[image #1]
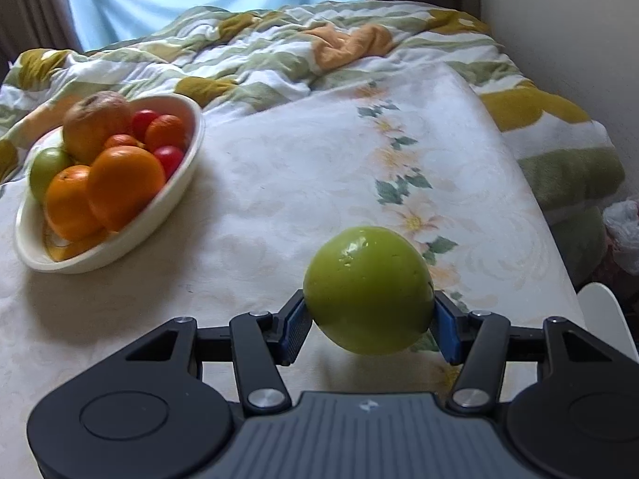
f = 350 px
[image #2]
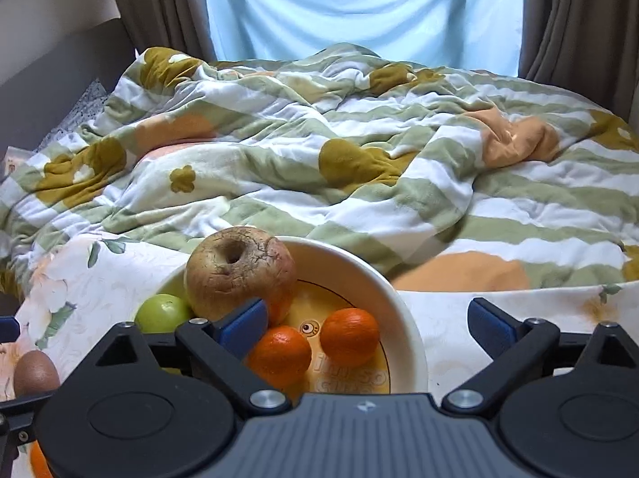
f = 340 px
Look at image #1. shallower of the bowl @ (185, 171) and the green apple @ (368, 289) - the green apple
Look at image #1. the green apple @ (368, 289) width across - 4.5 centimeters
